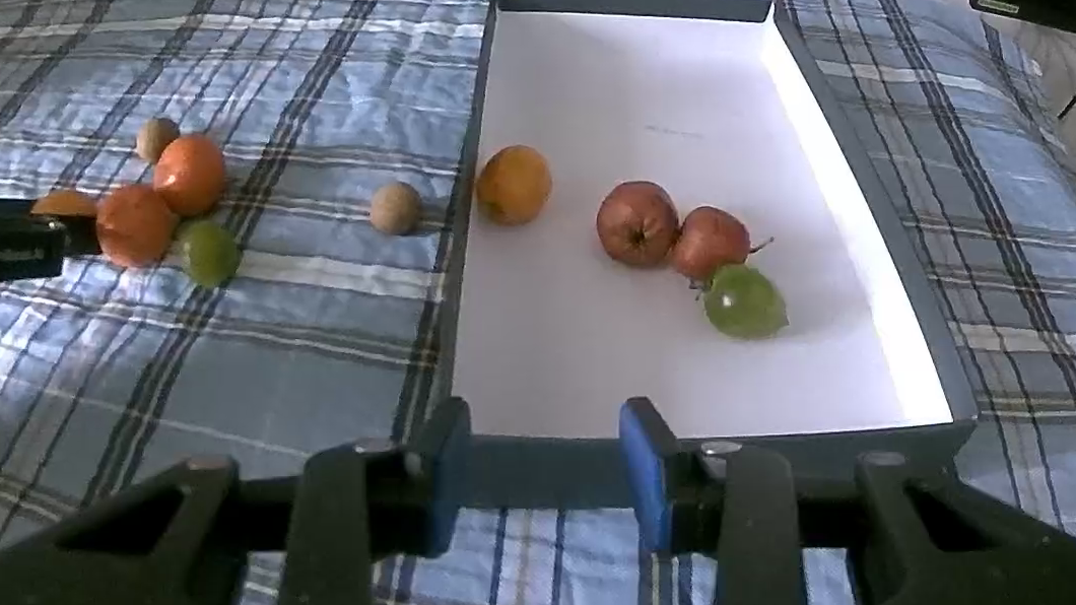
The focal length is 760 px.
Tell me how far into the scene the green fruit near (745, 300) sits, measured from the camera.
=> about 27.2 cm
Is the green fruit near (745, 300)'s width under 5.2 cm?
=> yes
Give the depth of the orange fruit near (514, 184) relative to the camera.
=> about 32.2 cm
Can you see whether the shallow grey box near (867, 177) or the blue plaid cloth near (288, 55) is farther from the camera?
=> the blue plaid cloth
